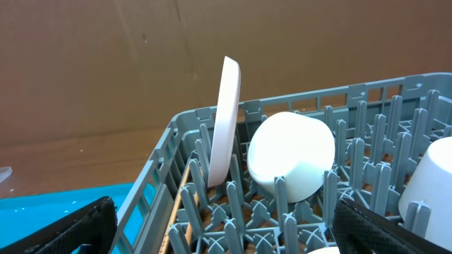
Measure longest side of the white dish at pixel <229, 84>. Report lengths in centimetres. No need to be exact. around 15 centimetres
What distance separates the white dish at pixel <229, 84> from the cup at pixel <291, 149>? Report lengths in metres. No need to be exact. around 0.10 metres
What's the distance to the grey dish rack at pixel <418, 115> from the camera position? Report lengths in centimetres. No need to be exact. around 36 centimetres
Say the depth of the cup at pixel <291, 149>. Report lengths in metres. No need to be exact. around 0.26 metres
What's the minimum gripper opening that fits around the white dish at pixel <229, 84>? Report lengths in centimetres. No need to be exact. around 2 centimetres
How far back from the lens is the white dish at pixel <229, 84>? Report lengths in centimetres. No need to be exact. around 26 centimetres
